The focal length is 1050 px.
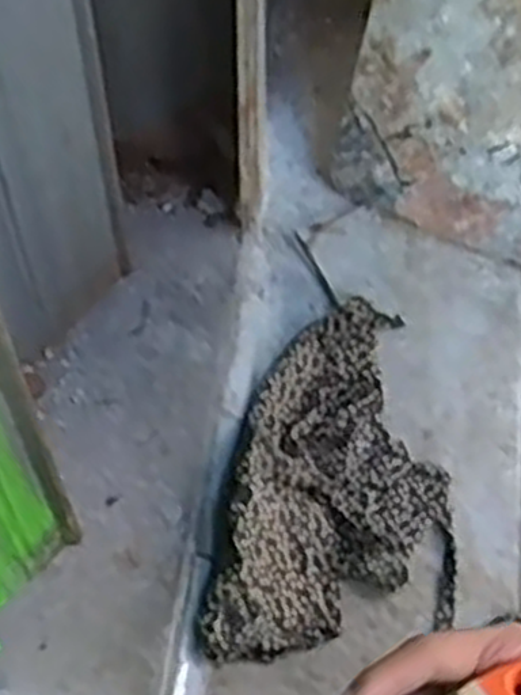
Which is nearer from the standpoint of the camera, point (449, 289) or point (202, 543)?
point (202, 543)

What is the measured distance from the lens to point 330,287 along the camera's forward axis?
0.750 m

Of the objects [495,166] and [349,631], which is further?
[495,166]

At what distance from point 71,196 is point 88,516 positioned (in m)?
0.186

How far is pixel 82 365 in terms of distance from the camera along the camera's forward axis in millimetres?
689

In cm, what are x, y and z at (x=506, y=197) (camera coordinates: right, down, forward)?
(17.2, -10.3, 75.5)

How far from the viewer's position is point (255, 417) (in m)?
0.680

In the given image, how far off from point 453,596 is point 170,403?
215 millimetres

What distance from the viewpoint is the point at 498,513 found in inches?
26.02

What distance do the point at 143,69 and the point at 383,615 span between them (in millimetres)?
366

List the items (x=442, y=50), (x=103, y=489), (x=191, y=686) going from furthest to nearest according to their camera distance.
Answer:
(x=442, y=50) > (x=103, y=489) > (x=191, y=686)

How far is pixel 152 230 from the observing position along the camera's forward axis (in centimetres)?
75.6

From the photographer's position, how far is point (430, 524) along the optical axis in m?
0.649

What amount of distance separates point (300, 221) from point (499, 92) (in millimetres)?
161

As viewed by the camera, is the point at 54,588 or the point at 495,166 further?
the point at 495,166

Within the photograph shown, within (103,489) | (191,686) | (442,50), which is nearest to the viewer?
(191,686)

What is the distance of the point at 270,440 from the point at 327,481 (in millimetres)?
45

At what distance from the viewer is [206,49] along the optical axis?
67.9 centimetres

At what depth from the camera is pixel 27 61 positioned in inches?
19.92

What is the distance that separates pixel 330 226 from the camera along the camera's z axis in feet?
2.567

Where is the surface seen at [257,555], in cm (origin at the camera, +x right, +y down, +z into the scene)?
(-0.2, 12.2, 60.5)

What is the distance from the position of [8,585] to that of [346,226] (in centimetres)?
37.4

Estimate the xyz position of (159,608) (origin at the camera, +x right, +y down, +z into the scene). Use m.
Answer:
(-0.059, 0.150, 0.592)
